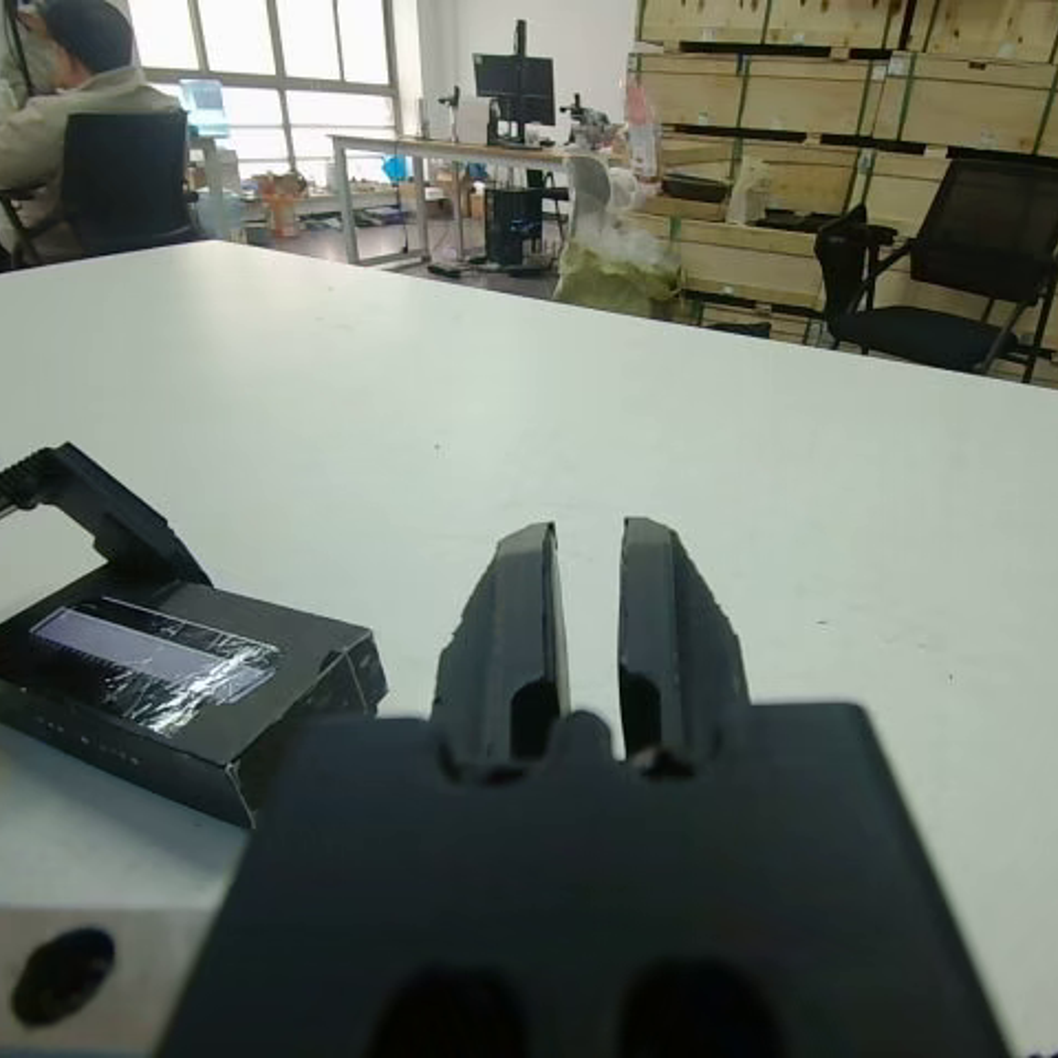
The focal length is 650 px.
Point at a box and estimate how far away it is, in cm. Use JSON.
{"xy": [175, 684], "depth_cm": 18.0}
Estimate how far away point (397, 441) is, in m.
0.389
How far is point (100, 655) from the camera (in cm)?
18.7
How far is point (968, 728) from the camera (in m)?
0.222
